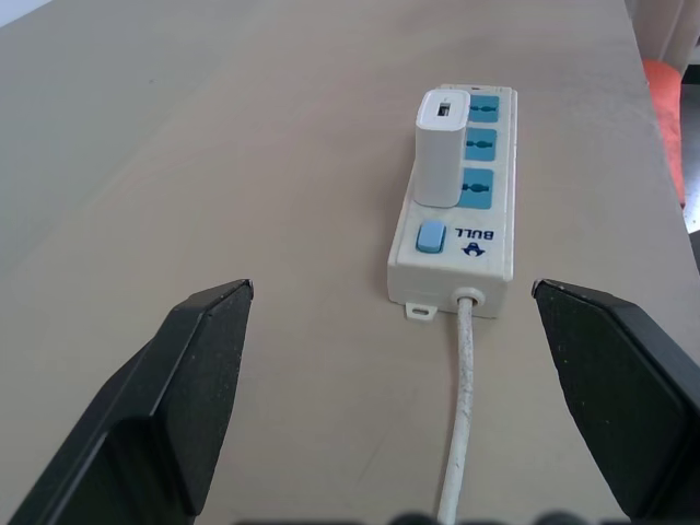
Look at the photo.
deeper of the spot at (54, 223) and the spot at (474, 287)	The spot at (54, 223).
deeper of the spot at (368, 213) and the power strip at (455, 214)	The spot at (368, 213).
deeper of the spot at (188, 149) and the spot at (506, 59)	The spot at (506, 59).
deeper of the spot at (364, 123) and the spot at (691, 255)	The spot at (364, 123).
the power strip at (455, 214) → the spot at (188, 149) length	8.9 in.
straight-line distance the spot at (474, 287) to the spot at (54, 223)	11.1 in.
